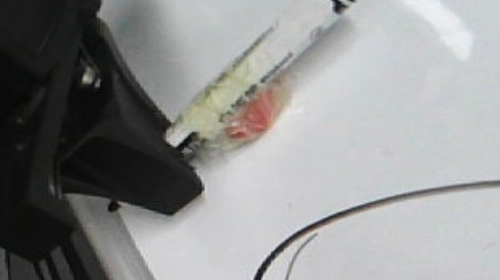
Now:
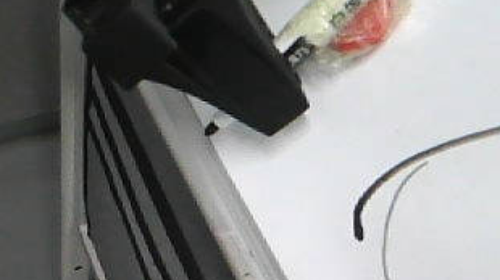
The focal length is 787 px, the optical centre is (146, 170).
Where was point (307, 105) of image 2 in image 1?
[202, 188]
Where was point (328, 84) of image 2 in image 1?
[221, 165]
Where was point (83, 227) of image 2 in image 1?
out of view
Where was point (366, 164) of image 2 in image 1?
[263, 237]
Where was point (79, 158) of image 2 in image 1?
hidden
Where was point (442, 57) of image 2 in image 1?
[326, 135]
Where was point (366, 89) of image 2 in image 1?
[260, 165]
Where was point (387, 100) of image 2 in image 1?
[279, 176]
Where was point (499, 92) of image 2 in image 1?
[376, 168]
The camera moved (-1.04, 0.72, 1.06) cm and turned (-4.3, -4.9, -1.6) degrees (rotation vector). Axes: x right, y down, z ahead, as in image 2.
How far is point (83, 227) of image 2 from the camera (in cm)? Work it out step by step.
In image 1: out of view, so can't triangulate
Depth by eye: about 83.2 cm
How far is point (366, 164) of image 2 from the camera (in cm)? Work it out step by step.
In image 1: (263, 237)
Lens distortion: small
With the camera's turn undone = (263, 237) rotated by (4.3, 4.9, 1.6) degrees = (331, 183)
Shift in x = 331 - 366 = -35 px
Pixels from centre = 331 - 146 = 185 px
Depth = (focal length * move right - pixels from centre * move ahead) / shift = (787 * (-1.04) - 185 * 1.06) / (-35) = (-818.48 - 196.1) / (-35) = -1014.58 / (-35) = 29.0 cm
